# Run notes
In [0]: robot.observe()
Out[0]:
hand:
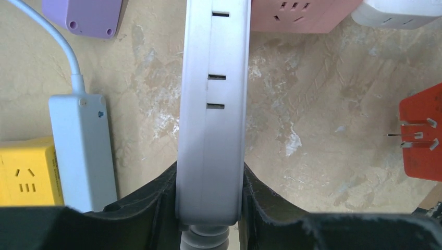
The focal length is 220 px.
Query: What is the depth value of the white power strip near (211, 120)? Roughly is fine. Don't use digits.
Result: ten centimetres
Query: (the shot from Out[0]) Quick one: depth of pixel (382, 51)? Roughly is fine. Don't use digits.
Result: twenty centimetres
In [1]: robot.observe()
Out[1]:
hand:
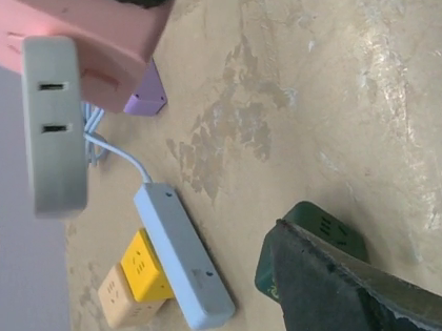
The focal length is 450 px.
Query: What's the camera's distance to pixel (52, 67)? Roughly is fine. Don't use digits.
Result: thirteen centimetres
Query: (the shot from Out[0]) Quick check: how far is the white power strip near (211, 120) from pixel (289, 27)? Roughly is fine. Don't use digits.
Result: ten centimetres
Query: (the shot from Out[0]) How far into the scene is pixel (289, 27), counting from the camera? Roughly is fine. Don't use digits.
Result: fifteen centimetres
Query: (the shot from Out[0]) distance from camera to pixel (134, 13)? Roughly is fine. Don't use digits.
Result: twenty-two centimetres
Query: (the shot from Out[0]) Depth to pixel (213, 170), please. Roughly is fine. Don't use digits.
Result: ten centimetres
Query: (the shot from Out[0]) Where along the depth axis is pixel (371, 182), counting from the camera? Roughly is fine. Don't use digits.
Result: twenty-two centimetres
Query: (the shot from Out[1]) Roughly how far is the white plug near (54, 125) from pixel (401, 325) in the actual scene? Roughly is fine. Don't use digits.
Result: nine centimetres
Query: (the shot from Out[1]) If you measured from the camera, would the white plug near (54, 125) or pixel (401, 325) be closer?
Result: pixel (401, 325)
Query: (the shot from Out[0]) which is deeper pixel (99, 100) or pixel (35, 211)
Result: pixel (99, 100)
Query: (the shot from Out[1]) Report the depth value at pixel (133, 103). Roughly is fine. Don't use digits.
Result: fifty-four centimetres
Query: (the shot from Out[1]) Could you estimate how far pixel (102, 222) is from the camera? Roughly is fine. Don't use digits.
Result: sixty-nine centimetres
